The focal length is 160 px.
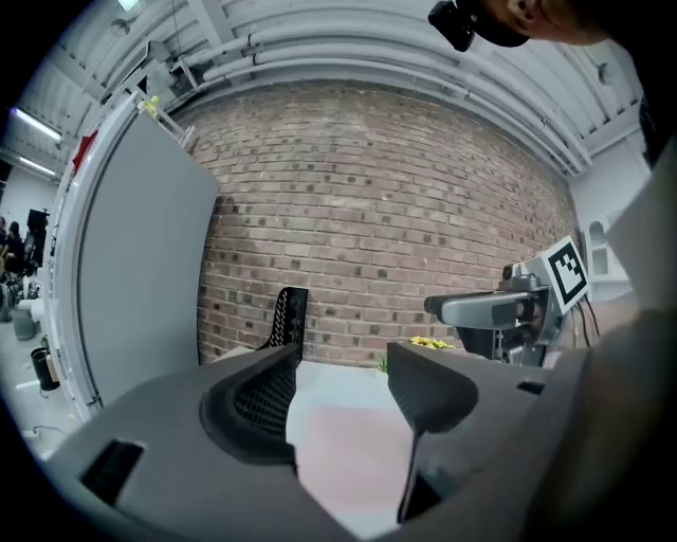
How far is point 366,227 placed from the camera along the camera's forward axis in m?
0.659

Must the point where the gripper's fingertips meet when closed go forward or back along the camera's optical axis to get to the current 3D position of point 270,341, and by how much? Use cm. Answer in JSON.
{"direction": "forward", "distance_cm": 37.2}

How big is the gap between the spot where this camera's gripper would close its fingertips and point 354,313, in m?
0.543

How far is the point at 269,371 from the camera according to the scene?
62 mm

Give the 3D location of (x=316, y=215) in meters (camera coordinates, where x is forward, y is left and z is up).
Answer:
(0.663, 0.102, 0.228)

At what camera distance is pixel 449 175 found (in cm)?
68.2

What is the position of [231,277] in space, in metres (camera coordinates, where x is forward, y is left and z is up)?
(0.642, 0.496, -0.043)

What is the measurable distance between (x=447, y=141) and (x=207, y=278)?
60.07 inches

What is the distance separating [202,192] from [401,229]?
87.2cm

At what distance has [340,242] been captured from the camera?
0.654 m

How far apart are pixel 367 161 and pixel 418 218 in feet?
1.203

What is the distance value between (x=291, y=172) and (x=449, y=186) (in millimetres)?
793

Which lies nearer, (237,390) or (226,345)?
(237,390)

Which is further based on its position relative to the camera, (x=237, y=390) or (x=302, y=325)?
(x=302, y=325)

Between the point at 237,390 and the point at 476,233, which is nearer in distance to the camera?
the point at 237,390

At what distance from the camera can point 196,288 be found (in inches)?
21.91

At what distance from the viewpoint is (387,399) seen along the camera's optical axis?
408 mm

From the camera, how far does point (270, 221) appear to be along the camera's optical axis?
2.167 feet

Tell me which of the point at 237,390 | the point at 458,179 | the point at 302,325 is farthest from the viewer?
the point at 458,179

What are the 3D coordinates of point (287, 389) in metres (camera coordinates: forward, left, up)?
(0.077, 0.031, -0.070)

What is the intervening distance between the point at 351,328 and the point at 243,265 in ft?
1.781

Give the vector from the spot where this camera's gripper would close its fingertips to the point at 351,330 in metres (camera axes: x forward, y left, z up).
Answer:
(0.519, -0.038, -0.203)

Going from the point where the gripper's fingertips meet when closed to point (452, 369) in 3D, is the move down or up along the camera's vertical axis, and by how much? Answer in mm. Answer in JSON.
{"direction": "up", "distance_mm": 17}

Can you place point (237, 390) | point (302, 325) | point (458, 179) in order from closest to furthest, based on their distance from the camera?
point (237, 390) → point (302, 325) → point (458, 179)

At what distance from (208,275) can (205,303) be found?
13.6 cm

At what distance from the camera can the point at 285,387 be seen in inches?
2.95

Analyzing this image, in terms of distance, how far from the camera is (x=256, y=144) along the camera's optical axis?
692 millimetres
